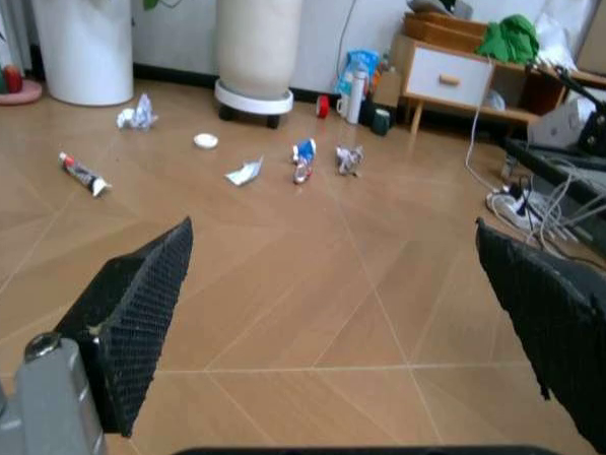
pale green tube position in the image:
No pale green tube in view
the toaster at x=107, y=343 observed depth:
Toaster not found
